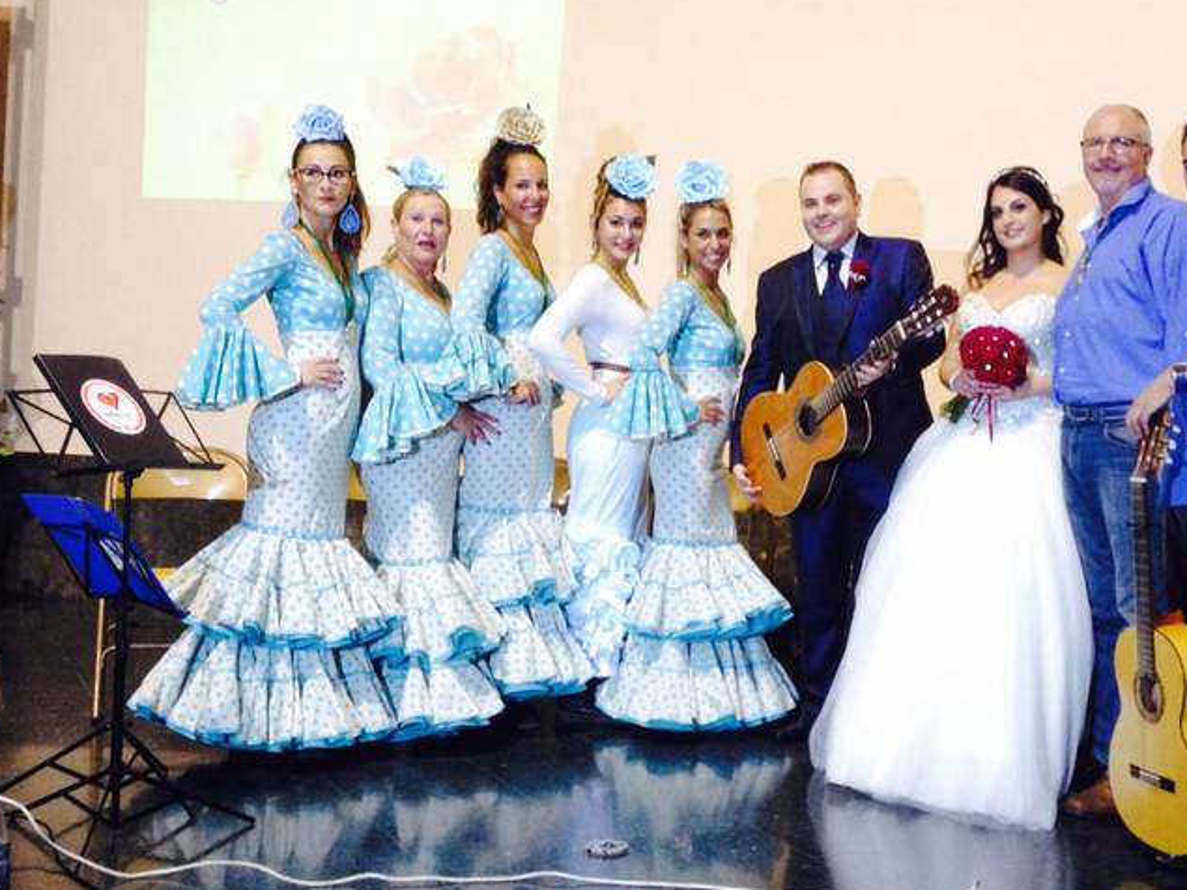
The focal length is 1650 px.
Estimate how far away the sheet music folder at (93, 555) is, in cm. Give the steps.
Endpoints: (21, 496), (183, 615)
Actual size ≈ 46.7 cm
Size in the image = √((183 − 21)² + (615 − 496)²) = 201 px
Depth = focal length × actual size / size in the image = 1650 × 46.7 / 201 = 383.4 cm
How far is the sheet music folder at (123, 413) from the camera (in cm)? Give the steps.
Endpoints: (34, 356), (212, 465)
Actual size ≈ 47.2 cm
Size in the image = √((212 − 34)² + (465 − 356)²) = 209 px
Depth = focal length × actual size / size in the image = 1650 × 47.2 / 209 = 372.6 cm
